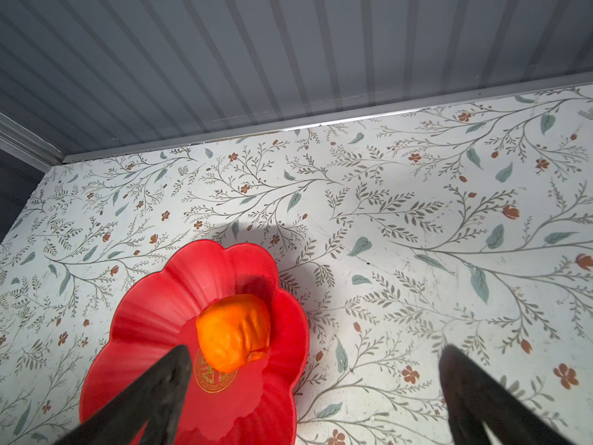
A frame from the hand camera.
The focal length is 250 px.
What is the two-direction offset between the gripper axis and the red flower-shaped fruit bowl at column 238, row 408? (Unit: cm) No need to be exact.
8cm left, 20cm down
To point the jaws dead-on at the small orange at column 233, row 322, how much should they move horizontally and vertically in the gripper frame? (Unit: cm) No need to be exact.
8cm left, 10cm down
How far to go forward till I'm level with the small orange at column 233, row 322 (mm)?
about 110mm
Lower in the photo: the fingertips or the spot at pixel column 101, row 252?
the fingertips
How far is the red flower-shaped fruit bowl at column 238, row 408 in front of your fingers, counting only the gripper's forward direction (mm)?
about 91mm
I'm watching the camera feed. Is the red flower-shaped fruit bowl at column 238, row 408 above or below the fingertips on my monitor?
below
